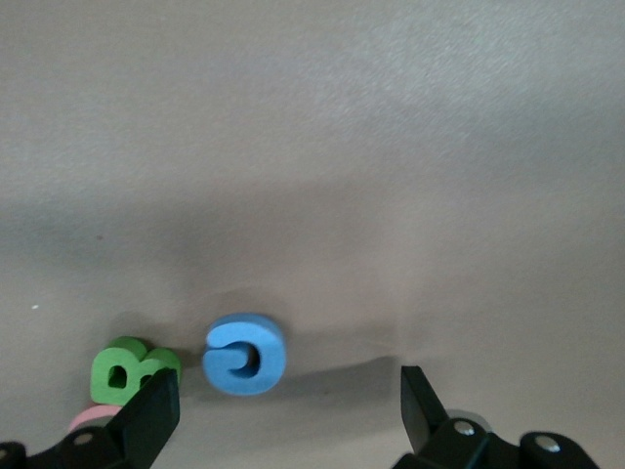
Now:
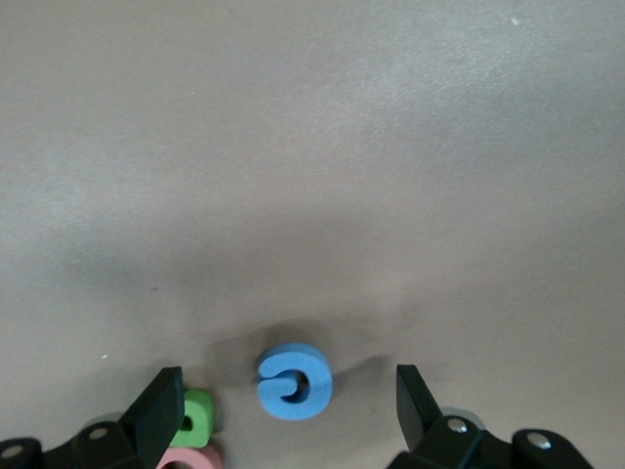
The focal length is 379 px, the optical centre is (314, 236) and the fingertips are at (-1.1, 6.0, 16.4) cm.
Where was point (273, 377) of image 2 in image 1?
[222, 348]
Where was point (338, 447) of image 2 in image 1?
[285, 427]
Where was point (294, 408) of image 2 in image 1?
[241, 383]
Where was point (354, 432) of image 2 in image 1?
[303, 413]
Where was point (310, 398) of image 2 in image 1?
[259, 373]
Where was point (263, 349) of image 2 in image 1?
[215, 316]
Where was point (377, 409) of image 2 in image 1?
[330, 391]
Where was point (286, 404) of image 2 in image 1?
[233, 377]
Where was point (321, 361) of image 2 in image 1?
[276, 336]
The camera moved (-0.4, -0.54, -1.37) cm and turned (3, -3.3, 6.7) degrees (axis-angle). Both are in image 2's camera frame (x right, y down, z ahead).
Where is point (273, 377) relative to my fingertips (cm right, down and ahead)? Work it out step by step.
In image 1: (222, 348)
Lens distortion: small
With the camera's turn undone = (222, 348) rotated by (-3, 3.3, -6.7) degrees = (258, 377)
Disparity in x = 258 - 273 = -15 px
Pixels from centre = 258 - 314 = -56 px
Depth = (focal length × move right - pixels from centre × move ahead) / disparity = (379 × (-0.4) - (-56) × (-1.37)) / (-15) = (-151.6 - 76.72) / (-15) = -228.32 / (-15) = 15.2 cm
Right of the camera = (x - centre x) × depth / focal length = (273 - 314) × 15.2 / 379 = -1.6 cm
Down from the camera = (y - centre y) × depth / focal length = (377 - 236) × 15.2 / 379 = 5.7 cm
From the fingertips = (right, down, depth) - fingertips = (-1.6, 5.7, 15.2) - (-1.1, 6.0, 16.4) = (-0.5, -0.3, -1.2) cm
Would the fingertips close on that exact spot? yes
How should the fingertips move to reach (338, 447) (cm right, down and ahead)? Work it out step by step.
In image 1: (285, 427)
Lens distortion: small
With the camera's turn undone = (285, 427) rotated by (-3, 3.3, -6.7) degrees = (331, 453)
Disparity in x = 331 - 338 = -7 px, too small to triangulate
Depth ≈ 16.8 cm
Right of the camera = (x - centre x) × depth / focal length = (338 - 314) × 16.8 / 379 = 1.1 cm
Down from the camera = (y - centre y) × depth / focal length = (447 - 236) × 16.8 / 379 = 9.4 cm
From the fingertips = (right, down, depth) - fingertips = (1.1, 9.4, 16.8) - (-1.1, 6.0, 16.4) = (2.2, 3.4, 0.4) cm
Would the fingertips close on that exact spot? no
